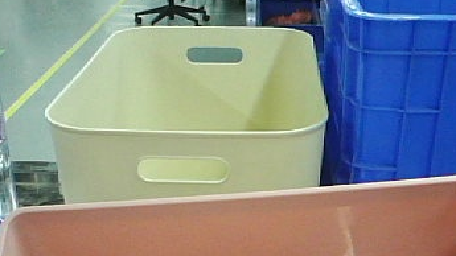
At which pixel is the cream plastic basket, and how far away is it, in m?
(132, 112), 0.879 m
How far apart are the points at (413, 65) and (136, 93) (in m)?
0.450
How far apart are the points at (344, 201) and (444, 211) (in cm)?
7.2
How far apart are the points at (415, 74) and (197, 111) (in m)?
0.423
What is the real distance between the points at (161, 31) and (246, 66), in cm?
12.1
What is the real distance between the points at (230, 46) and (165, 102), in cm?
11.9
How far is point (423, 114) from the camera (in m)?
0.549
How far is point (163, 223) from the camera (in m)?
0.417
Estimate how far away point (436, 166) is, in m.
0.569
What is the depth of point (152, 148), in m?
0.545
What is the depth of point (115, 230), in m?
0.419
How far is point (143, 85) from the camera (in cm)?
88.1
